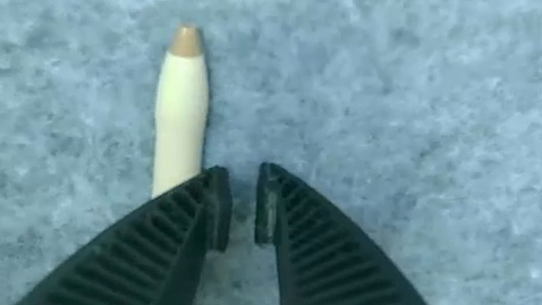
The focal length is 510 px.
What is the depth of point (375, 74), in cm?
10.9
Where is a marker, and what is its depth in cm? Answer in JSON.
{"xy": [181, 98], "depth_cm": 10.4}
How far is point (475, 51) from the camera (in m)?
0.108
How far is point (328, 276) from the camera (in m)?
0.090
